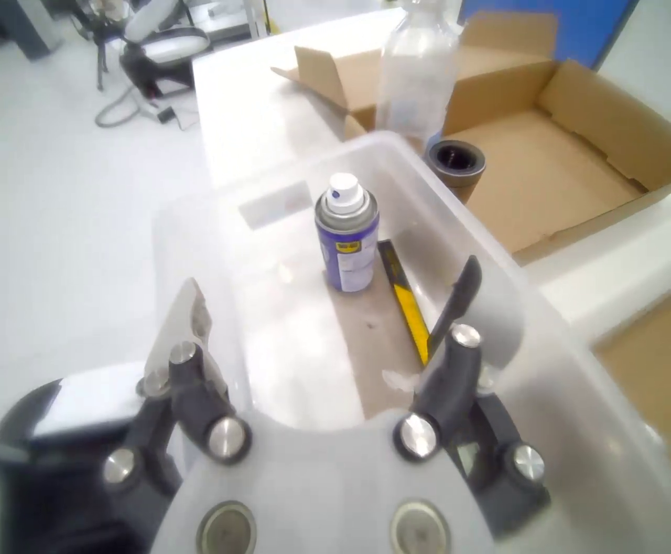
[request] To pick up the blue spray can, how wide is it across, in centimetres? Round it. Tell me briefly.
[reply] The blue spray can is roughly 4 centimetres across.
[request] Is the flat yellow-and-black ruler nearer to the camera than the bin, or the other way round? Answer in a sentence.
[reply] Weighing the bin against the flat yellow-and-black ruler for camera distance, the nearer is the bin.
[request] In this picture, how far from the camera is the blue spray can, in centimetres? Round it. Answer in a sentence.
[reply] The range from the camera to the blue spray can is 16 centimetres.
